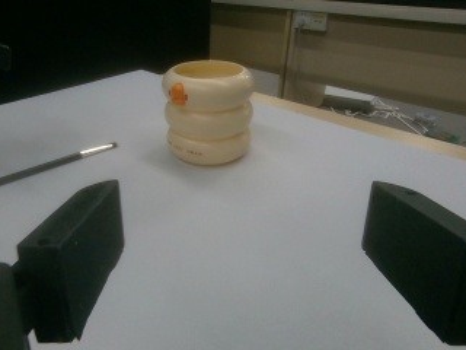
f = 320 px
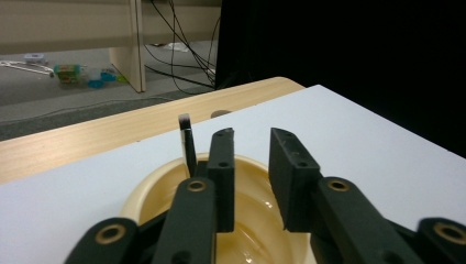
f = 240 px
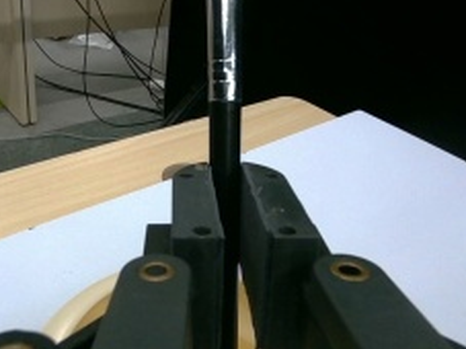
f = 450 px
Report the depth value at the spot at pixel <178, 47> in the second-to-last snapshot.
The spot at pixel <178, 47> in the second-to-last snapshot lies at roughly 233.5 cm from the camera.
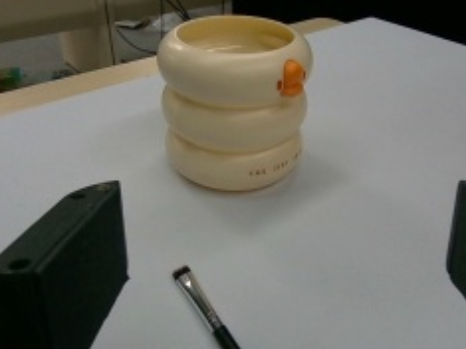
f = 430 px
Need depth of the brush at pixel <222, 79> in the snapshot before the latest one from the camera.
The depth of the brush at pixel <222, 79> in the snapshot before the latest one is 9.4 cm.
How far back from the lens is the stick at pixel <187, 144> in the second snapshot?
The range from the camera to the stick at pixel <187, 144> in the second snapshot is 11.7 cm.
